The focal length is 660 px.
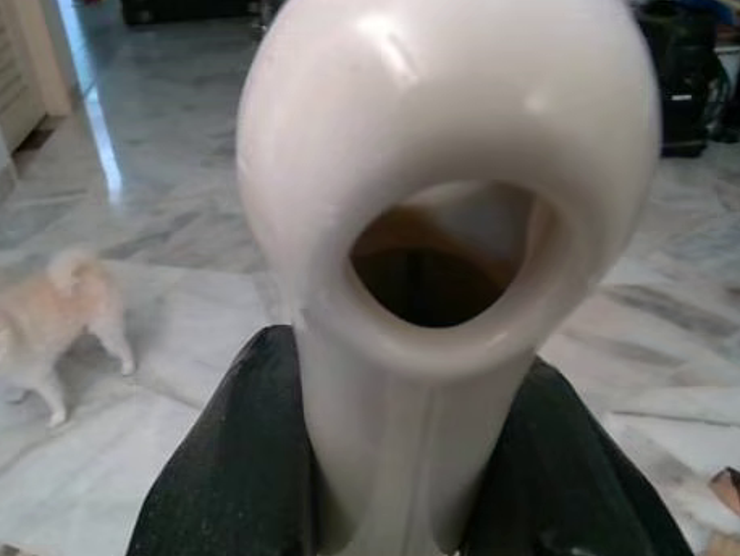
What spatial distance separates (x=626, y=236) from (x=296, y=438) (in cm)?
3.9

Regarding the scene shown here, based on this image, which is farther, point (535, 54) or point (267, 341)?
point (267, 341)

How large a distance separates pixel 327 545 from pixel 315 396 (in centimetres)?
2.5

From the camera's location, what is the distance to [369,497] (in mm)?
69

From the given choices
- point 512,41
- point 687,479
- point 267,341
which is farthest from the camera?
point 687,479

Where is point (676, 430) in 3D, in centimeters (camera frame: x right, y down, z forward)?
(51.0, 25.6, 111.1)

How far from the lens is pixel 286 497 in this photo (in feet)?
0.20

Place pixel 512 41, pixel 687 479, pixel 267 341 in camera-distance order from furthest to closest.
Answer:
1. pixel 687 479
2. pixel 267 341
3. pixel 512 41

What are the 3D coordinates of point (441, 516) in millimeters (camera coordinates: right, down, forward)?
(8, 27, 72)

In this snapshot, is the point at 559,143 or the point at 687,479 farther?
the point at 687,479

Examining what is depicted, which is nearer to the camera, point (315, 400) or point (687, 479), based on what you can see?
point (315, 400)

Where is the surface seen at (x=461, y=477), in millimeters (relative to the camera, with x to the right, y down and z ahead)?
(9, 21, 68)

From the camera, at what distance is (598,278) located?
0.06 metres

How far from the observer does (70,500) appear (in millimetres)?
1004

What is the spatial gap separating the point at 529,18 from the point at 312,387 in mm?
39

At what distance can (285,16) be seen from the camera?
2.62 inches

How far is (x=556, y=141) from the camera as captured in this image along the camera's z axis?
6.1 centimetres

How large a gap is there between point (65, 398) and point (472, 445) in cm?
127.6

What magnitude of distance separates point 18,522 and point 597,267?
44.65 inches

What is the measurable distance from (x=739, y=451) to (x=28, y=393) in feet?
4.12

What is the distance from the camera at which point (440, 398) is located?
5.9 centimetres

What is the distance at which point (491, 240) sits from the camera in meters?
0.06

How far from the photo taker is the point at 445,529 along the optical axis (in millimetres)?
75
